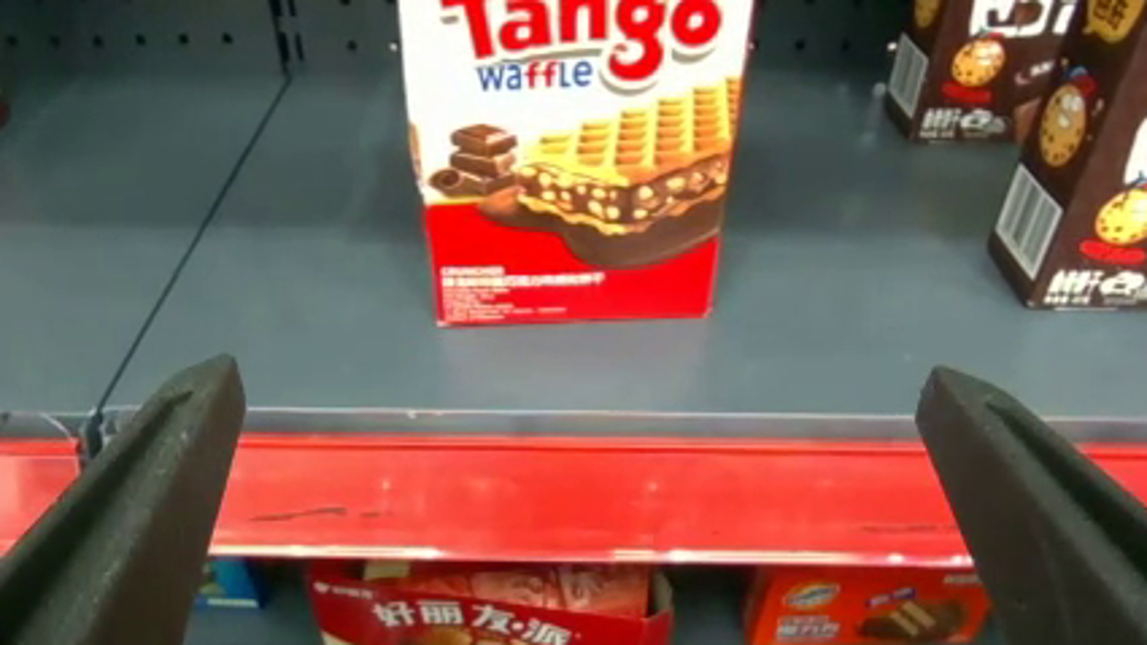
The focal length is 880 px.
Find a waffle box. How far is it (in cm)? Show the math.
Pixel: (578, 106)
Edge pixels: (408, 128), (738, 128)
Apparent span = 738 - 408 = 330 px
Actual span ~ 11.2 cm
Depth = focal length * actual span / apparent span = 880 * 11.2 / 330 = 29.9 cm
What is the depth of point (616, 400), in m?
0.302
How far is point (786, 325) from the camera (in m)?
0.330
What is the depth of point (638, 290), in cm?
33.2
